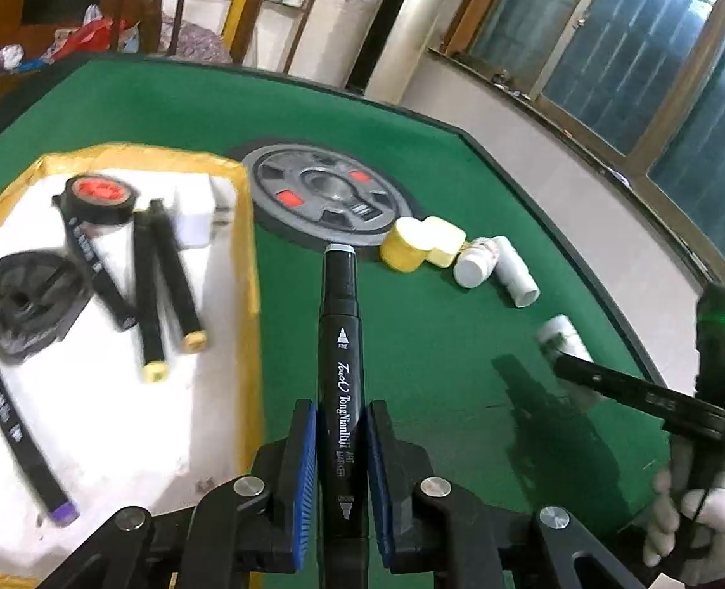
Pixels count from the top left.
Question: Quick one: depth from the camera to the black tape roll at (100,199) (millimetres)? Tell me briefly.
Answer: Around 222 millimeters.

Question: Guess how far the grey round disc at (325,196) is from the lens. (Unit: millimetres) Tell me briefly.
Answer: 384 millimeters from the camera.

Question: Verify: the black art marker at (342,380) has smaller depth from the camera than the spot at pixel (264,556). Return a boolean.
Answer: False

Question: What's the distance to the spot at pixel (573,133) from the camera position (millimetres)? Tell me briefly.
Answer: I'd estimate 1303 millimeters.

